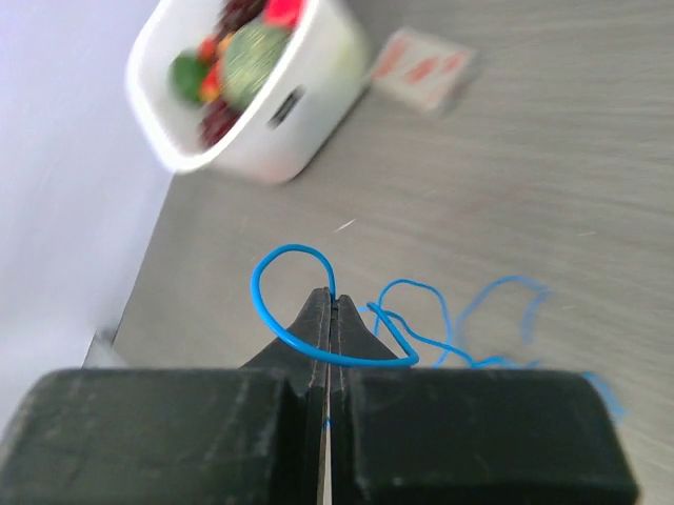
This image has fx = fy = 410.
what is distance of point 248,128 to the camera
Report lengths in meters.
0.435
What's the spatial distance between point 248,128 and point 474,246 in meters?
0.262
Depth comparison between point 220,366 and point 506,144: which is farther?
point 220,366
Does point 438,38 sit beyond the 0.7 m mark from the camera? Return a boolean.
false
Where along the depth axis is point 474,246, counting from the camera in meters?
0.401
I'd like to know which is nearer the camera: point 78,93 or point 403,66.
point 403,66
